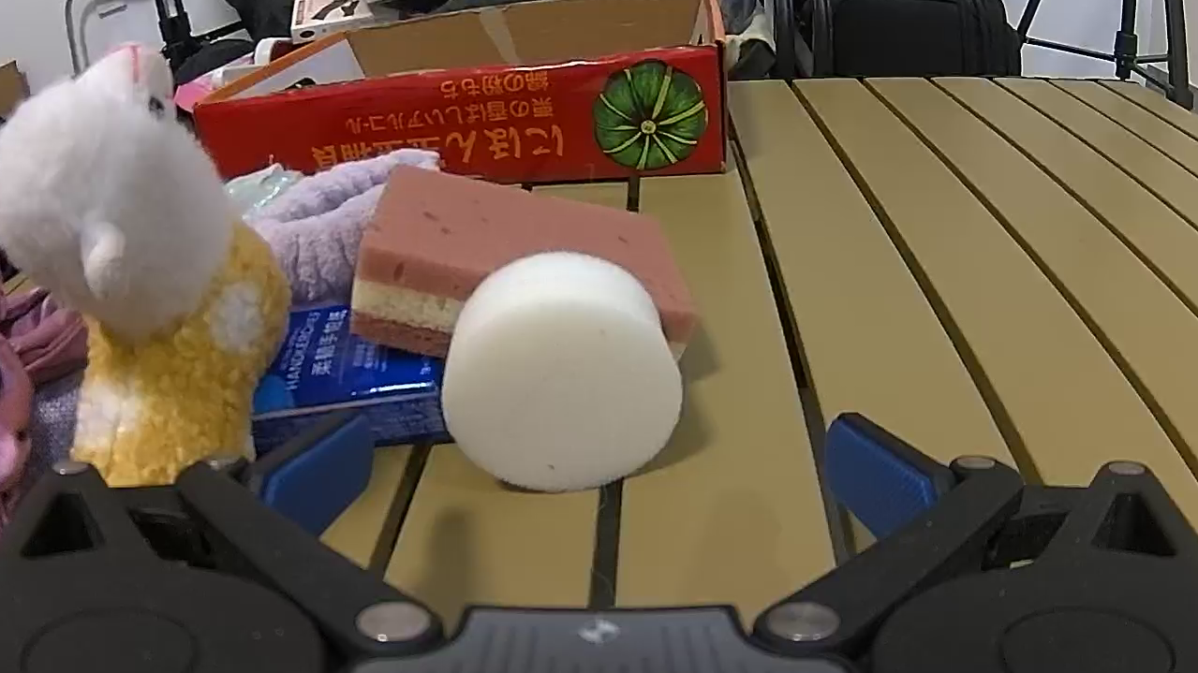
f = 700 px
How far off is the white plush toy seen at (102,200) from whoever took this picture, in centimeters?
11.5 cm
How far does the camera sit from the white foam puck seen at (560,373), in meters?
0.168 m
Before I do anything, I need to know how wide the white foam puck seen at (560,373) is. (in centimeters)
5.9 cm
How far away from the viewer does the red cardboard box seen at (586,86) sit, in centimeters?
35.0 cm
